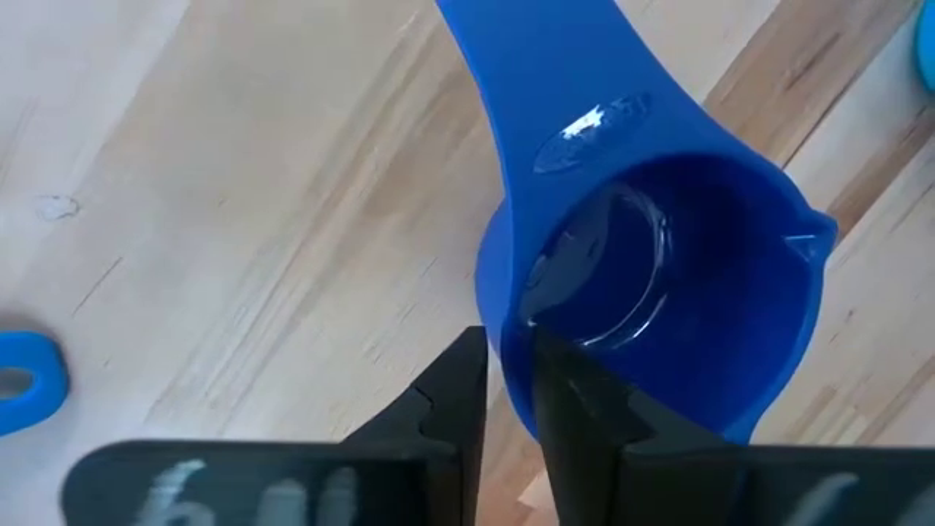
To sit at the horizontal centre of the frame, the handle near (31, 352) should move right.
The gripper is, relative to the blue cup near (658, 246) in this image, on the left.
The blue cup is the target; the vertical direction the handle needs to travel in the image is up.
